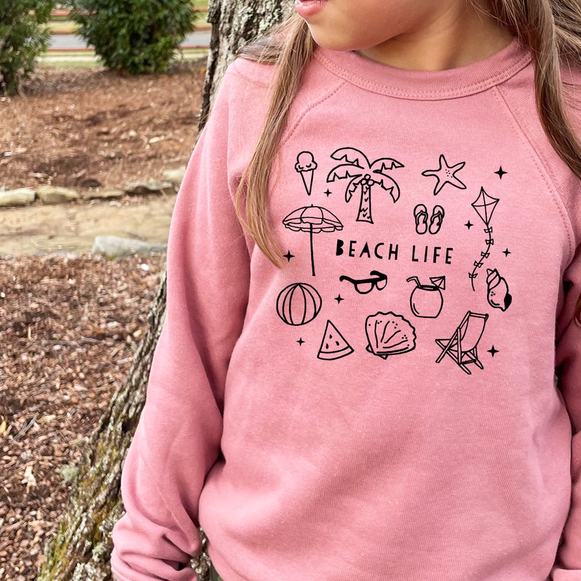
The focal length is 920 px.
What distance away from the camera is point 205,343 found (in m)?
1.44

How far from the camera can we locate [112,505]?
2.14 m

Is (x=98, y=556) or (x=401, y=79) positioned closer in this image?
(x=401, y=79)

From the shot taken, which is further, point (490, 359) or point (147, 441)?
point (147, 441)

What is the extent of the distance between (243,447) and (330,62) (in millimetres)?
588

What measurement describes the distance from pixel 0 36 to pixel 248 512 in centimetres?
941

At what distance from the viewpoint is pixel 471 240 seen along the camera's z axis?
1.21m

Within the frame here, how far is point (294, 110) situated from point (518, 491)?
616 mm

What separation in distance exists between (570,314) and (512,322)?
5.2 inches

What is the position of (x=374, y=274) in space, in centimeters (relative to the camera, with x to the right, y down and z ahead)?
(11, -2, 124)

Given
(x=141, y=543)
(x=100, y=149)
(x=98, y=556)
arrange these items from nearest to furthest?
(x=141, y=543)
(x=98, y=556)
(x=100, y=149)

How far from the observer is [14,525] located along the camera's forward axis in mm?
2831

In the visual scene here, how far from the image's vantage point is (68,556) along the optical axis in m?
2.18

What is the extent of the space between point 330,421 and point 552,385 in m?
0.32

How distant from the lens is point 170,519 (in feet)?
4.85

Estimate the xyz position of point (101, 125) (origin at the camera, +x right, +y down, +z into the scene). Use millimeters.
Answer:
(-1761, -1539, 8559)

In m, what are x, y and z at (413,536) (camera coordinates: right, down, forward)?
(0.17, 0.34, 1.30)

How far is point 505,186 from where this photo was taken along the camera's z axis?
1.22 metres

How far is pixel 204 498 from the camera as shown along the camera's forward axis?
1487mm

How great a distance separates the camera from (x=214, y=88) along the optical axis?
199 centimetres

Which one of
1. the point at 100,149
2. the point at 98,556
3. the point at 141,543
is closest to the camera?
the point at 141,543

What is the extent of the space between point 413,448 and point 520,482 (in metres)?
0.16
